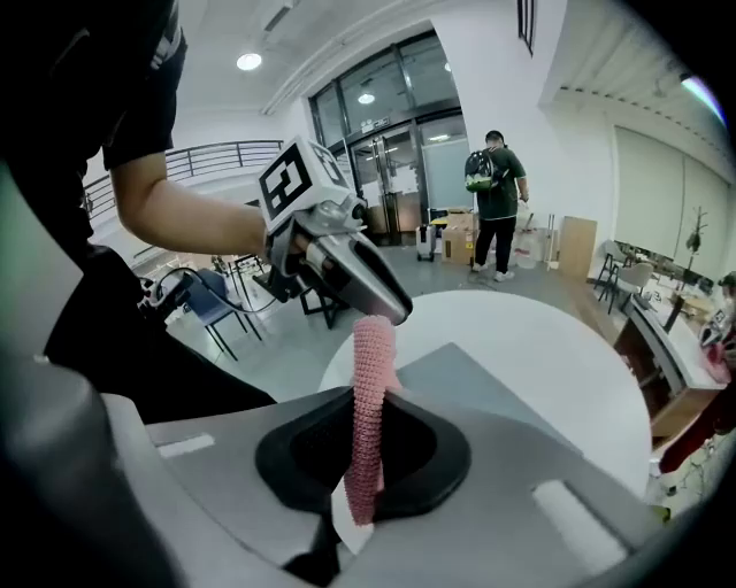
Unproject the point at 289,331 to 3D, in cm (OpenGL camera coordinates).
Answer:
(-80.6, -33.7, -170.7)

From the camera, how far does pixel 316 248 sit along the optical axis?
0.480ft

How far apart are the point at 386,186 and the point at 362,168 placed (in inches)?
32.55

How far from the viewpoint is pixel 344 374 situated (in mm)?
242

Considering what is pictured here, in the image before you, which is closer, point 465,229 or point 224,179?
point 465,229

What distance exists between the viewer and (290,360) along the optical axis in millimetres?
1347

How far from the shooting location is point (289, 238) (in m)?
0.143

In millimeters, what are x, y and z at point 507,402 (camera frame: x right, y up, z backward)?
(158, -116, -146)

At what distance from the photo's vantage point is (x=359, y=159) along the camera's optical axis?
11.636 ft

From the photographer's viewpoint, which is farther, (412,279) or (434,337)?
(412,279)

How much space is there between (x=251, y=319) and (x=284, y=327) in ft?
2.283

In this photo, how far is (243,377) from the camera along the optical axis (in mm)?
1216

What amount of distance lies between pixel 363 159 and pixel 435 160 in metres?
1.714

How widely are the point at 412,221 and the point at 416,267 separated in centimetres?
157.6

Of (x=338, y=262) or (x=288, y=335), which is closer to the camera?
(x=338, y=262)

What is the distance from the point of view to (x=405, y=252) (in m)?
3.570

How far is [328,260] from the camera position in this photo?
0.482 ft
